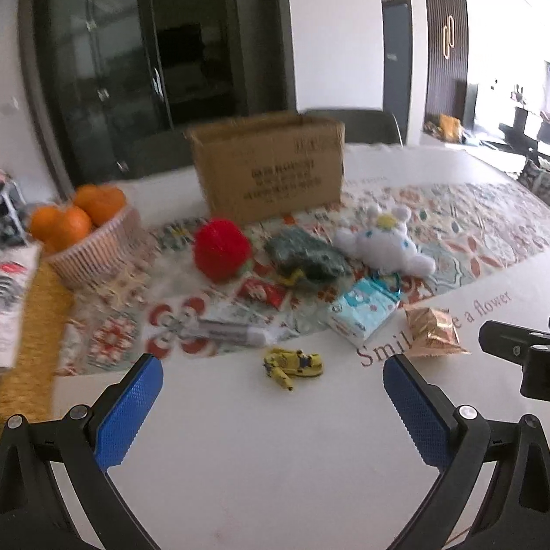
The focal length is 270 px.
**I'm trying to figure out if the red plush seen at (221, 248) or the box seen at (265, 166) is closer to the camera. Which?**
The red plush

**Measure the width of the red plush seen at (221, 248) from the image.**
~71 millimeters

